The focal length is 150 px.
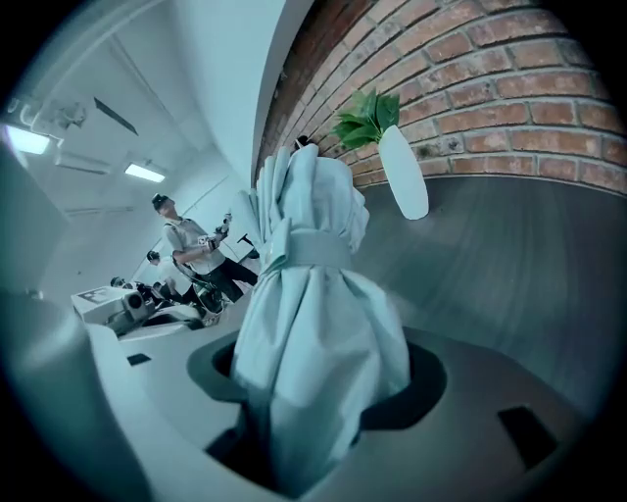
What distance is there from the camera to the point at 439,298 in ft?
0.539

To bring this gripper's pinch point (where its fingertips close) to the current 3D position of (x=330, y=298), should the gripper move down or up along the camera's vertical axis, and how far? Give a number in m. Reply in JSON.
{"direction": "up", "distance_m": 0.024}

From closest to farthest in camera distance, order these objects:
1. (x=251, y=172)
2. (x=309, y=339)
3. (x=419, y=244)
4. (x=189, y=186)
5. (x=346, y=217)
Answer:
(x=309, y=339), (x=346, y=217), (x=419, y=244), (x=251, y=172), (x=189, y=186)

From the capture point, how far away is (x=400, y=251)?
0.273m

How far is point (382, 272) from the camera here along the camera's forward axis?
0.264 meters

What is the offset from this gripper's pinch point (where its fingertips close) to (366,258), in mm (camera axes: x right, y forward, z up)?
(126, 211, 28)

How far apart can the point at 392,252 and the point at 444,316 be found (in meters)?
0.159

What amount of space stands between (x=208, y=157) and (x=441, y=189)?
457.4 cm

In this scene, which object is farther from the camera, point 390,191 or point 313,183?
point 390,191

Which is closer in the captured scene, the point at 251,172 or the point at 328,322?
the point at 328,322

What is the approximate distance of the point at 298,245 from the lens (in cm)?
9.4

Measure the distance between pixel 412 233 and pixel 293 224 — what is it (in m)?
0.292

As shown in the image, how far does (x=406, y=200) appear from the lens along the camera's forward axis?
292 millimetres

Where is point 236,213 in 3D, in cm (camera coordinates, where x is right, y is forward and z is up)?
(-5.8, 10.3, 2.6)

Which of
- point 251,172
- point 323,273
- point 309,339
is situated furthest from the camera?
point 251,172

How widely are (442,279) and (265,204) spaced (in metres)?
0.255

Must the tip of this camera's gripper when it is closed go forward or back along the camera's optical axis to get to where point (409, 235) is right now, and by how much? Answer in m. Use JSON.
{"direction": "forward", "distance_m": 0.179}

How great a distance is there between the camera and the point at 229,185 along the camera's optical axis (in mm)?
3340

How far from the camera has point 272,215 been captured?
0.327 ft

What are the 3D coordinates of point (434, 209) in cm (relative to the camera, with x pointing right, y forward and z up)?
(28.8, 28.8, 8.9)

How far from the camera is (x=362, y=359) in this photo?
0.057 meters

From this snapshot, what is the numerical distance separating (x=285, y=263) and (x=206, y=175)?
441.6cm

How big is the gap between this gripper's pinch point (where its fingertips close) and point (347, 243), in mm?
65

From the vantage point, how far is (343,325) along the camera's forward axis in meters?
0.069

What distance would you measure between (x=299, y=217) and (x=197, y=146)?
448.4cm

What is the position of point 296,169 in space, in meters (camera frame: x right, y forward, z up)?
(-0.013, 0.106, 0.060)

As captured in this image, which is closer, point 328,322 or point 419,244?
point 328,322
